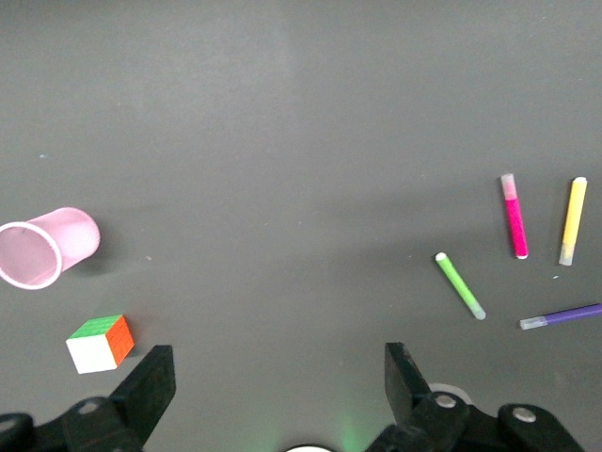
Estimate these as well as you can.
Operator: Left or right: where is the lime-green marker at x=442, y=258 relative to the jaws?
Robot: right
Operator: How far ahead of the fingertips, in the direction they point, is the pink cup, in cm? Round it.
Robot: about 30 cm
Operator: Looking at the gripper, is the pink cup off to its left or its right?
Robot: left
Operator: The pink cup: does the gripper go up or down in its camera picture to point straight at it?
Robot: up
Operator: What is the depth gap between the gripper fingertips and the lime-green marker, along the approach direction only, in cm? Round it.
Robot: about 38 cm
